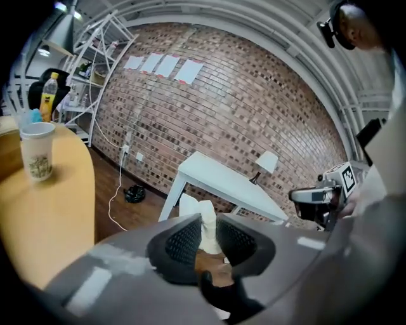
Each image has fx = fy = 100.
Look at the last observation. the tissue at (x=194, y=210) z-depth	127 mm
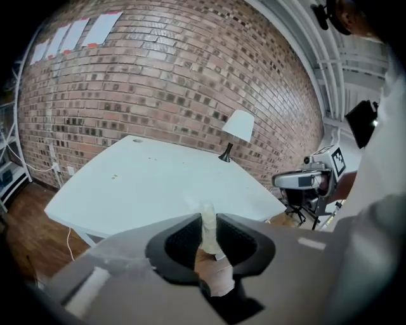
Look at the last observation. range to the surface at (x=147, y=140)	538 mm
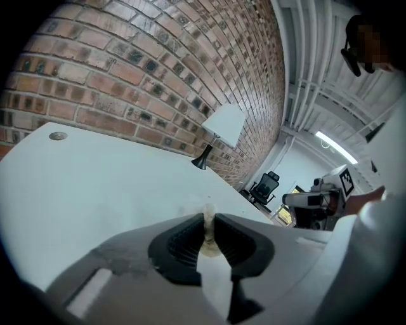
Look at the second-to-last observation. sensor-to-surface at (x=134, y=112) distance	465 mm
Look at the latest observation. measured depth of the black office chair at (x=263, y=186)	2355 mm
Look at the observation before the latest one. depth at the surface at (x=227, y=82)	547 mm
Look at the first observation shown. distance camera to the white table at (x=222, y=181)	545 mm
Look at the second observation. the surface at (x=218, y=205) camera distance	265 mm
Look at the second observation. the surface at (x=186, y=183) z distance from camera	305 mm
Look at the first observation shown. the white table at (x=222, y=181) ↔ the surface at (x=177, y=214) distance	863 mm
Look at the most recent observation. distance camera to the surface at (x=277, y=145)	2817 mm
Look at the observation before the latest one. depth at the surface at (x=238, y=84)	568 mm
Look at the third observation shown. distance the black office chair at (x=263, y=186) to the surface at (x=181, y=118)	2668 mm
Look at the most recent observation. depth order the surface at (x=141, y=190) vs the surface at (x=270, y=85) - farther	The surface at (x=270, y=85)
